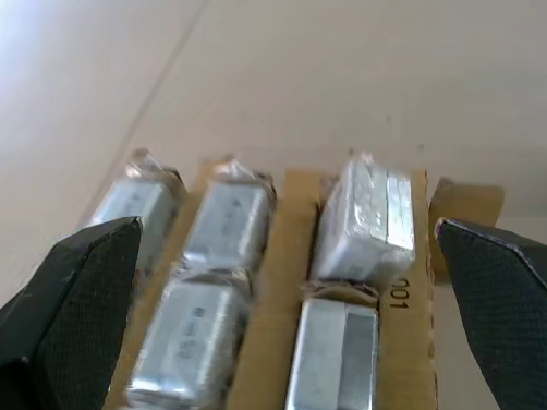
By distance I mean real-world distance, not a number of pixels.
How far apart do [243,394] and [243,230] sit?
6.1 cm

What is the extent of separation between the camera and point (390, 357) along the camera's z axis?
0.480 ft

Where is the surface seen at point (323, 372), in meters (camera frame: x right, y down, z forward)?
(0.015, 0.051, 0.131)

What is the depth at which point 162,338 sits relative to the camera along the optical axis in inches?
5.78

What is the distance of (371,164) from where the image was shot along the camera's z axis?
15.8 cm

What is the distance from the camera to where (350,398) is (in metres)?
0.126

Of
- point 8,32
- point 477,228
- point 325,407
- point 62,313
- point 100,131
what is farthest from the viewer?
point 8,32

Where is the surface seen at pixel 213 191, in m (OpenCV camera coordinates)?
(-0.027, -0.006, 0.192)

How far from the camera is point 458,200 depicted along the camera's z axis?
175 mm

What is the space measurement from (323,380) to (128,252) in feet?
0.241

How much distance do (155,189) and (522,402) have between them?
16.3 cm

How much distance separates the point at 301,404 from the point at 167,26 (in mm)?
398

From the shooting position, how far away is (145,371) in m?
0.141

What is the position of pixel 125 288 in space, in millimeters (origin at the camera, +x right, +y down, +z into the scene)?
(-30, 17, 88)

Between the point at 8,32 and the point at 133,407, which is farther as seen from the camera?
the point at 8,32

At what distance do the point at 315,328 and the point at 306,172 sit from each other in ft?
0.279

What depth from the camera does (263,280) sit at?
171 mm

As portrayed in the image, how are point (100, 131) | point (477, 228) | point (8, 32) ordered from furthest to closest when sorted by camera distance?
point (8, 32)
point (100, 131)
point (477, 228)

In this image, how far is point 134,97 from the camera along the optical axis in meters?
0.345

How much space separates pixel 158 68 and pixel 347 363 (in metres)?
0.316

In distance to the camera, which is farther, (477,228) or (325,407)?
(325,407)

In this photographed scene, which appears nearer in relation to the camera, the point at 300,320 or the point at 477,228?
the point at 477,228

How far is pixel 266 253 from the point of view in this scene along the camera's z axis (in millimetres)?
180
